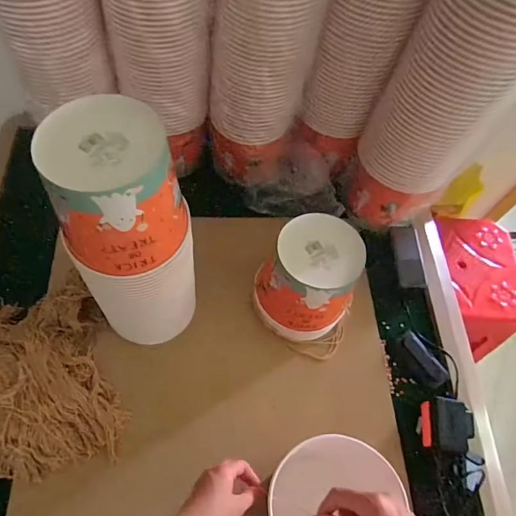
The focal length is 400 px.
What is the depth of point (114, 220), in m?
0.47
